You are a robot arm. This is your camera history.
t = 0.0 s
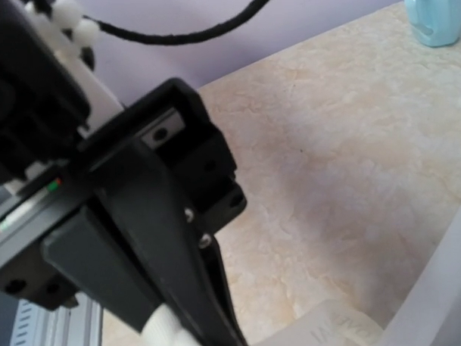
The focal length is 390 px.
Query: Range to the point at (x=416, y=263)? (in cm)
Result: approx. 28.7 centimetres
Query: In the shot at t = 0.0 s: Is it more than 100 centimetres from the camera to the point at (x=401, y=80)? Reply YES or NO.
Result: NO
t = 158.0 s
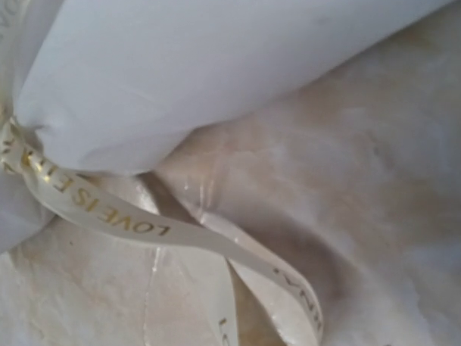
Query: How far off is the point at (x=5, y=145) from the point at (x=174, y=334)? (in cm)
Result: approx. 12.8 centimetres
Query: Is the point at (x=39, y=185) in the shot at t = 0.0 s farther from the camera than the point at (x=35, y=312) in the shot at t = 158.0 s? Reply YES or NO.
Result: NO
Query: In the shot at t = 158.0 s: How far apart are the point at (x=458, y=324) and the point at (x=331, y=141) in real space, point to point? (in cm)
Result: approx. 9.1 centimetres
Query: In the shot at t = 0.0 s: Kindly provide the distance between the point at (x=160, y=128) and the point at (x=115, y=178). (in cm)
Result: approx. 2.7 centimetres
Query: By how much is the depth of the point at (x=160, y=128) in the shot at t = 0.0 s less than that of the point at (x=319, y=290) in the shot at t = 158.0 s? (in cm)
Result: 2.5 centimetres
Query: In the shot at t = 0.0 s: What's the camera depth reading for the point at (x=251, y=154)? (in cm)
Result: approx. 46.4 centimetres
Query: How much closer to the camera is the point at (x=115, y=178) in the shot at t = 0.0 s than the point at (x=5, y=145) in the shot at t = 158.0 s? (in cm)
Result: 5.5 centimetres
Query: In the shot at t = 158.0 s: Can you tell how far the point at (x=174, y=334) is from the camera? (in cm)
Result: approx. 19.1 centimetres
